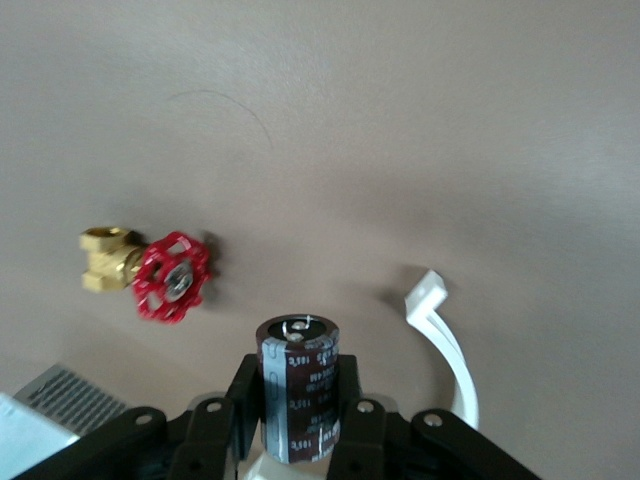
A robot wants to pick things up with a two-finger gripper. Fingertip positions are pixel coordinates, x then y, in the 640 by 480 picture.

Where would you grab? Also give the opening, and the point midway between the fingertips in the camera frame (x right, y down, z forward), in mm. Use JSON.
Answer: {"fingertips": [[418, 350], [476, 336]], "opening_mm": 34, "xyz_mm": [72, 58, 226]}

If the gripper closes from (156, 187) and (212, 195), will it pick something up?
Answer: No

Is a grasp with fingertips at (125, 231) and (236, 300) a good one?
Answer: Yes

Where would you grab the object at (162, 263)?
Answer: [[136, 260], [224, 284]]

